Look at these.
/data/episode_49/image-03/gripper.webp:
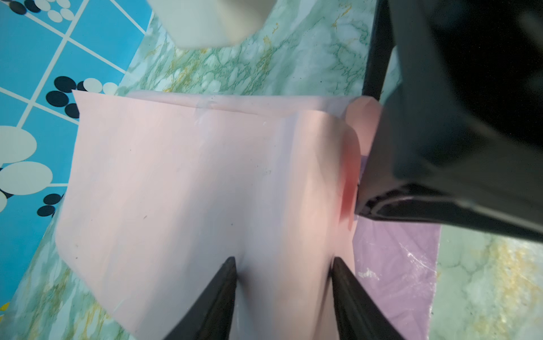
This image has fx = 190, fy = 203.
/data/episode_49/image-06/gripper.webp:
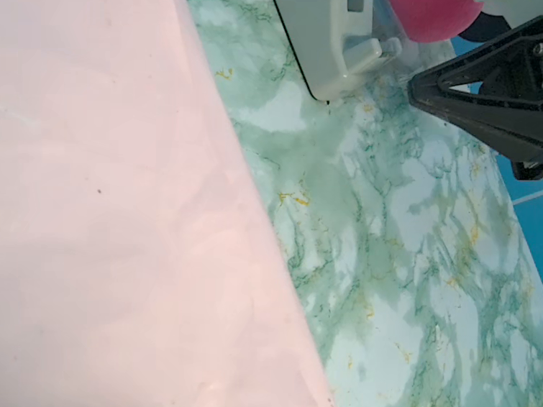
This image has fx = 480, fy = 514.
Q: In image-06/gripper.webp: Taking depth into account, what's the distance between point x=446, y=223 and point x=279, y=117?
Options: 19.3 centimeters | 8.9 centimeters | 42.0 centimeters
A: 19.3 centimeters
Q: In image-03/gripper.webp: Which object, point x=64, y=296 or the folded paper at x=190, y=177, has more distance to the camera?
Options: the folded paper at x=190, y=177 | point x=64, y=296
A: point x=64, y=296
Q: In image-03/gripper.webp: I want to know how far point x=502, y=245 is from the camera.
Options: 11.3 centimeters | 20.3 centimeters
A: 11.3 centimeters
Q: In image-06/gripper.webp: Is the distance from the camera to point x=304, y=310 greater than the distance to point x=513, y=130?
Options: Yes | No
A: No
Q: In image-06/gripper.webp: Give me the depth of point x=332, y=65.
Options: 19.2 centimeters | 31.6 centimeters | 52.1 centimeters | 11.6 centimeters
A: 31.6 centimeters
